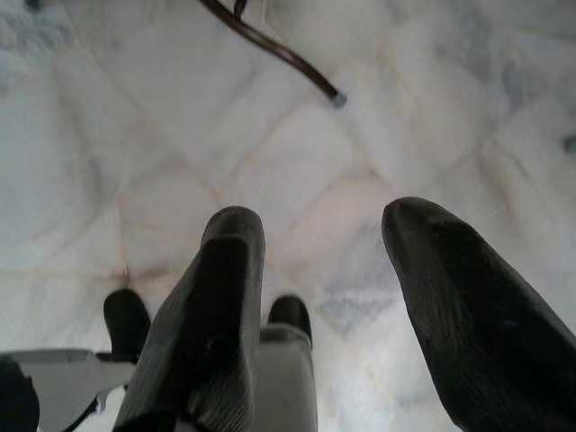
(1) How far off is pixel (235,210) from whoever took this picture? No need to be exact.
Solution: 4 in
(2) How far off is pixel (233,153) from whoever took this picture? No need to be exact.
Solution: 26 in
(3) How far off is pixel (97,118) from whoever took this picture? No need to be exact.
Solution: 26 in
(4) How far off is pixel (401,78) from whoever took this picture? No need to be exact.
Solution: 26 in
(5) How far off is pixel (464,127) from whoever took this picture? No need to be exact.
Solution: 26 in
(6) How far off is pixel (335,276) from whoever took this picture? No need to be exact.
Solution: 25 in
